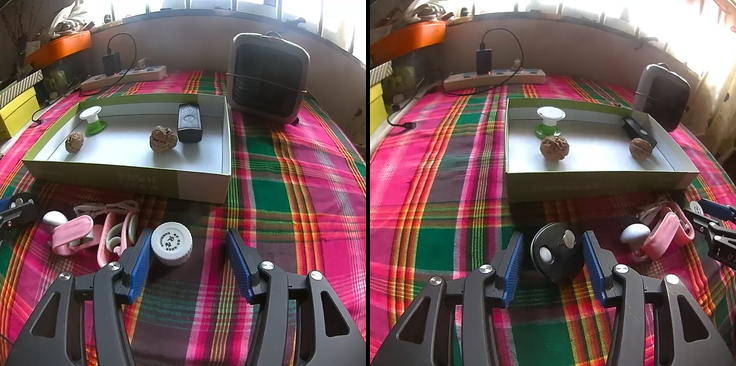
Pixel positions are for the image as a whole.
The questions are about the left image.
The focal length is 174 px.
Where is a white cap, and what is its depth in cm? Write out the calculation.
Pixel: (172, 244)
Endpoints: (162, 223), (182, 263)
Size in pixels = √((182 − 162)² + (263 − 223)²) = 45 px
Physical size ≈ 3.0 cm
Depth = focal length × physical size / size in pixels = 174 × 3.0 / 45 = 11.6 cm
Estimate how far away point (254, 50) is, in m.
0.161
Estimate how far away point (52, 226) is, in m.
0.108
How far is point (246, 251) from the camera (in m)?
0.088
